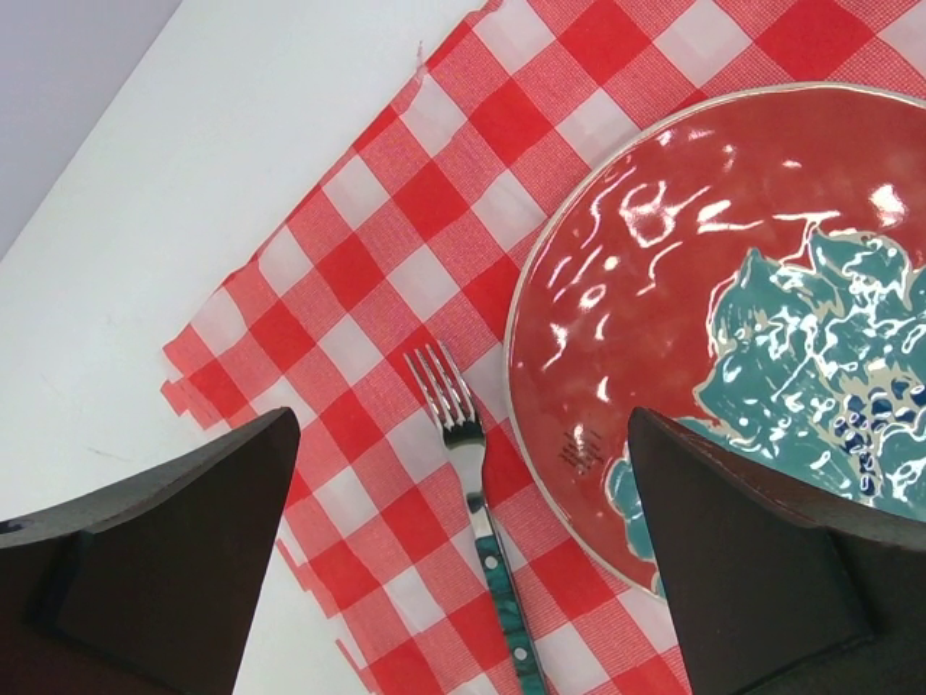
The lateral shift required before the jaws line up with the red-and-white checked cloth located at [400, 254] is 3 cm to the left.
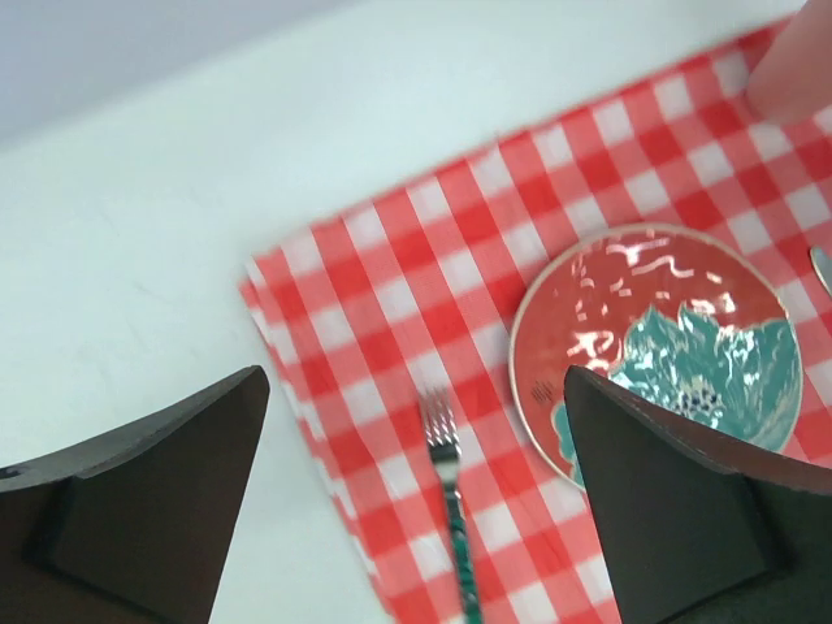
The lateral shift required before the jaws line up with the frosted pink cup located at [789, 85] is 29 cm to the right.
